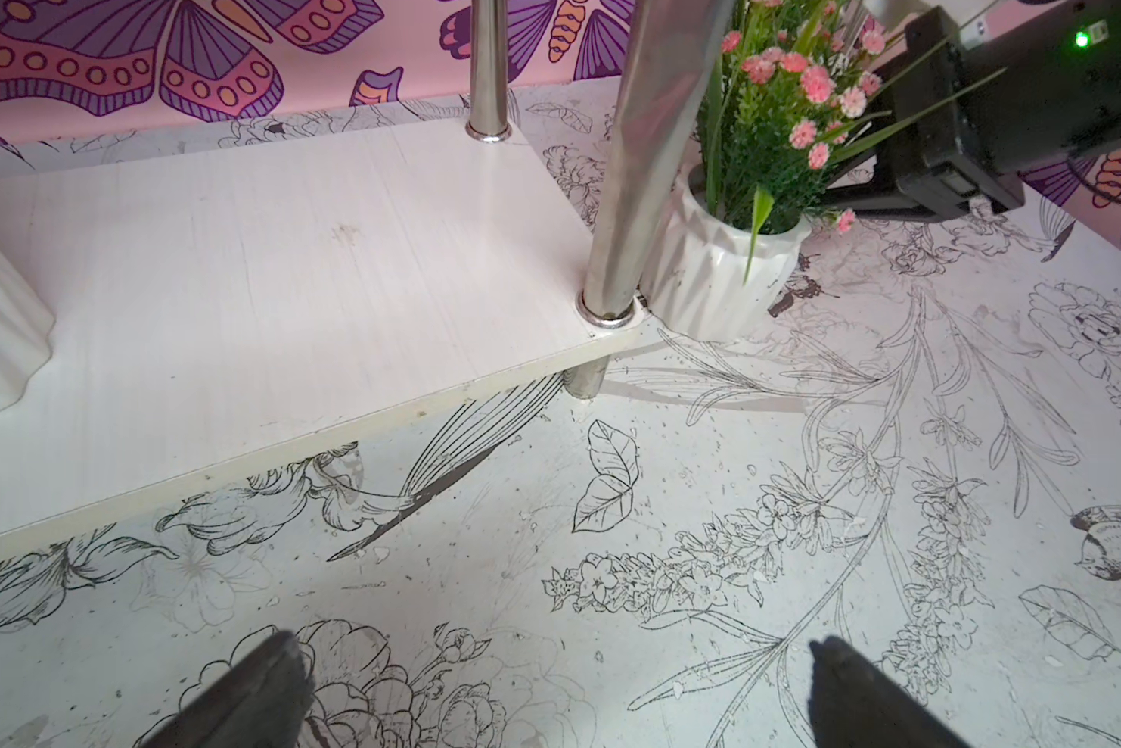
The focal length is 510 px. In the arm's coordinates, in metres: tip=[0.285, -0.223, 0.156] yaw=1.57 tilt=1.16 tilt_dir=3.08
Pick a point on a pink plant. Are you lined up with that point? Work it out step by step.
Pink plant: pixel (802, 135)
Where the gripper would land if lowered vertically: (514, 745)
Offset right in the picture ~ 0.106 m
Offset up in the picture ~ 0.192 m
Picture right, in the arm's axes = (cos(yaw), sin(yaw)) = (cos(1.57), sin(1.57)) = (0.001, 1.000)
Picture up, in the arm's axes = (-sin(yaw), cos(yaw)) = (-1.000, 0.001)
Move = offset right * picture right + offset up * picture up = 0.106 * (0.001, 1.000) + 0.192 * (-1.000, 0.001) = (-0.192, 0.106) m
New position = tip + move = (0.285, -0.223) + (-0.192, 0.106) = (0.093, -0.117) m
Distance to move = sqrt((-0.192)**2 + 0.106**2) = 0.219 m
Lined up (within 0.02 m)? 0.219 >= 0.02, so no
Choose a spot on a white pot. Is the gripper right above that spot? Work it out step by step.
White pot: pixel (697, 291)
Where the gripper would land if lowered vertically: (514, 745)
Offset right in the picture ~ 0.098 m
Offset up in the picture ~ 0.213 m
Picture right, in the arm's axes = (cos(yaw), sin(yaw)) = (cos(1.57), sin(1.57)) = (0.001, 1.000)
Picture up, in the arm's axes = (-sin(yaw), cos(yaw)) = (-1.000, 0.001)
Move = offset right * picture right + offset up * picture up = 0.098 * (0.001, 1.000) + 0.213 * (-1.000, 0.001) = (-0.213, 0.098) m
New position = tip + move = (0.285, -0.223) + (-0.213, 0.098) = (0.072, -0.125) m
Distance to move = sqrt((-0.213)**2 + 0.098**2) = 0.234 m
Lined up (within 0.02 m)? 0.234 >= 0.02, so no
